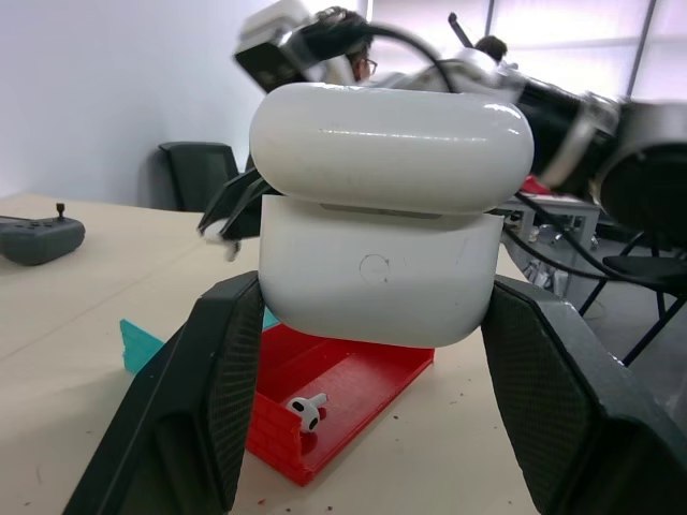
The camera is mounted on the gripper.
The distance between the lens and the surface at column 362, row 310 is 8.7 cm.
The white case at column 388, row 218 is at a depth of 8.6 cm.
Between the surface at column 72, row 251 and the surface at column 625, row 188, the greater distance from the camera belongs to the surface at column 72, row 251.
